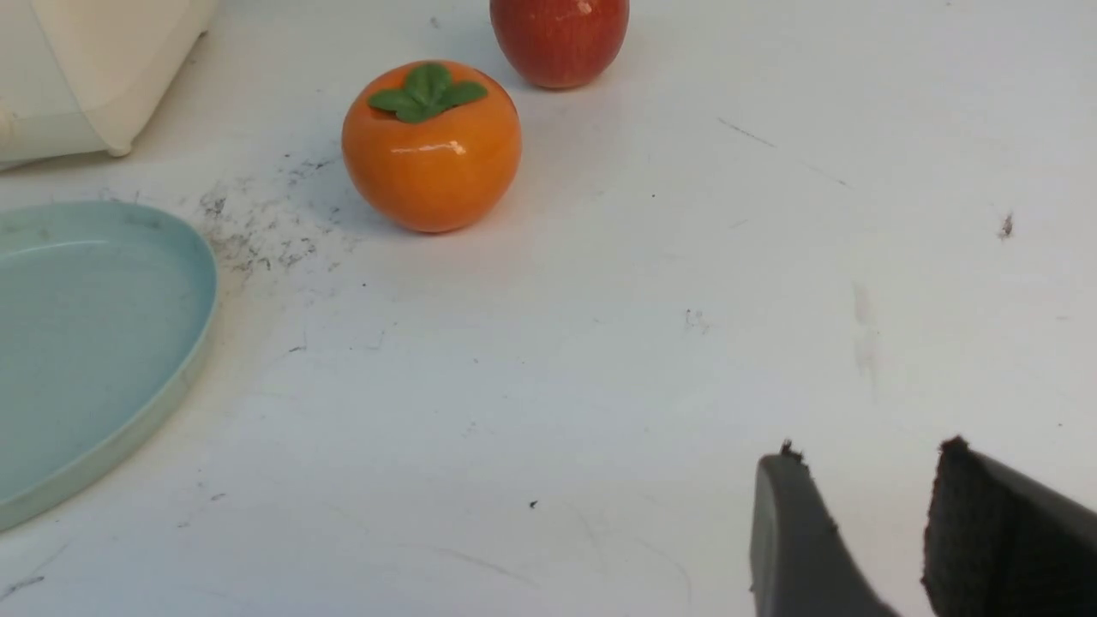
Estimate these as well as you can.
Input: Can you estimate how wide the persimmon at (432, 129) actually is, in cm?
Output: Somewhere near 8.0 centimetres.
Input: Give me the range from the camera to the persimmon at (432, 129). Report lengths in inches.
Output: 13.2 inches or so.
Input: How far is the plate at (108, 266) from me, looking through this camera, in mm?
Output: Maybe 365 millimetres.
